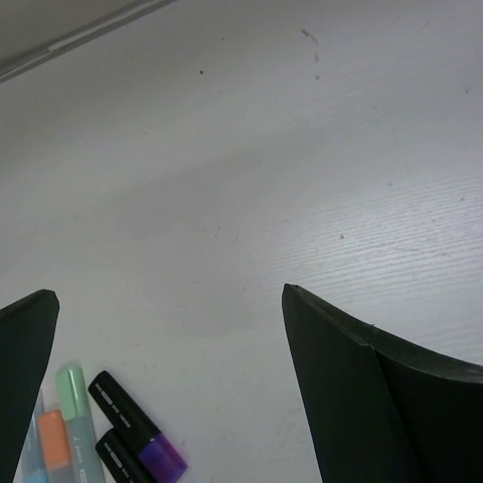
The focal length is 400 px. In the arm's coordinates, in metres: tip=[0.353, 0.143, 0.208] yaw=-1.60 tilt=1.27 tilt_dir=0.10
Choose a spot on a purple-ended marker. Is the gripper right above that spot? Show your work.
Purple-ended marker: pixel (139, 433)
Where the gripper would land: (266, 348)
Error right in the image ≈ -0.101 m
Error up in the image ≈ -0.061 m
Image right, in the arm's axes = (cos(yaw), sin(yaw)) = (cos(-1.60), sin(-1.60)) = (-0.029, -1.000)
Image up, in the arm's axes = (-sin(yaw), cos(yaw)) = (1.000, -0.029)
Move = error right × image right + error up × image up = -0.101 × (-0.029, -1.000) + (-0.061) × (1.000, -0.029) = (-0.058, 0.103) m
New position = tip + move = (0.353, 0.143) + (-0.058, 0.103) = (0.295, 0.246) m
Distance to move = √((-0.058)² + 0.103²) = 0.118 m
Lined up (within 0.02 m)? 0.118 ≥ 0.02, so no
